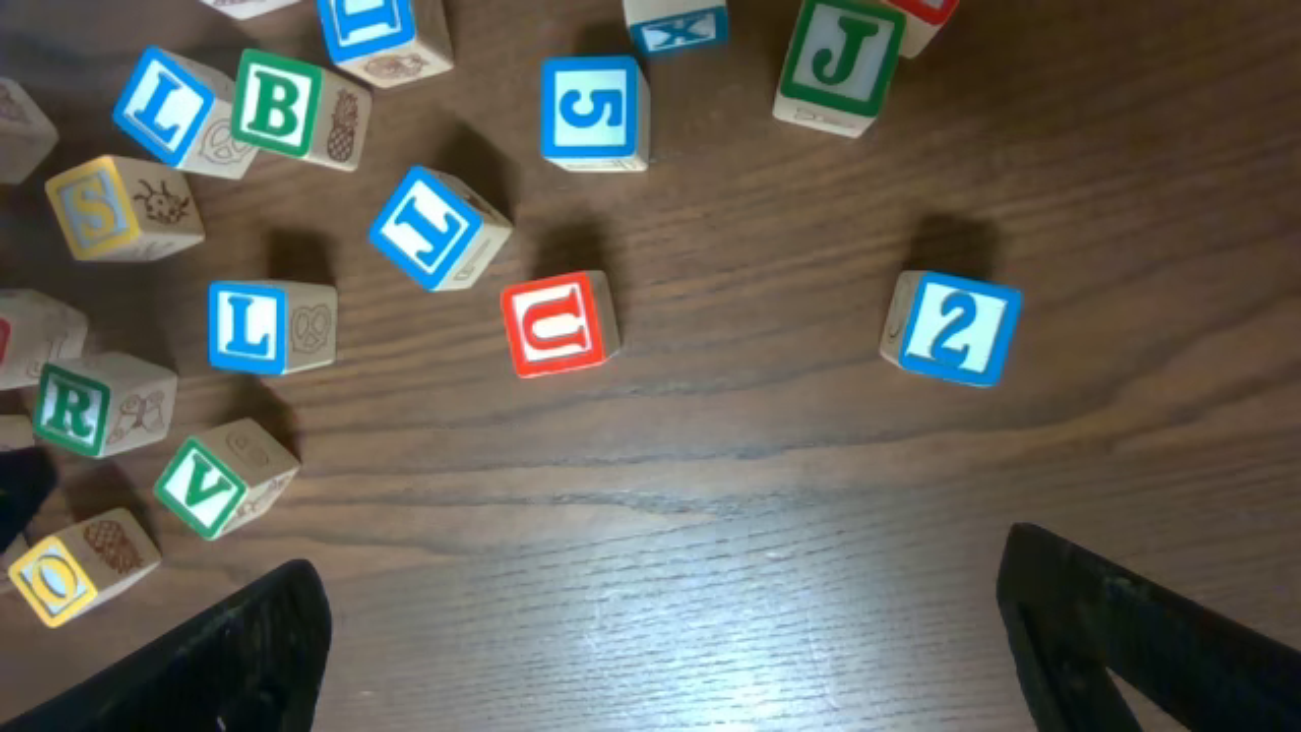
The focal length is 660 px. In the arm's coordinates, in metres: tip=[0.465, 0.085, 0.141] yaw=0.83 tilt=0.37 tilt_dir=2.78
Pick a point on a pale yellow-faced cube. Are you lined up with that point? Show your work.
Pale yellow-faced cube: pixel (118, 200)
Where the gripper would land: (703, 426)
Error right in the image ≈ -0.203 m
Error up in the image ≈ 0.080 m
Image right, in the arm's axes = (cos(yaw), sin(yaw)) = (cos(0.83), sin(0.83)) = (0.675, 0.738)
Image up, in the arm's axes = (-sin(yaw), cos(yaw)) = (-0.738, 0.675)
Move = error right × image right + error up × image up = -0.203 × (0.675, 0.738) + 0.080 × (-0.738, 0.675) = (-0.196, -0.096) m
Target = tip + move = (0.465, 0.085) + (-0.196, -0.096) = (0.269, -0.011) m
Length of the move = √((-0.196)² + (-0.096)²) = 0.218 m
Lined up (within 0.02 m)? 0.218 ≥ 0.02, so no
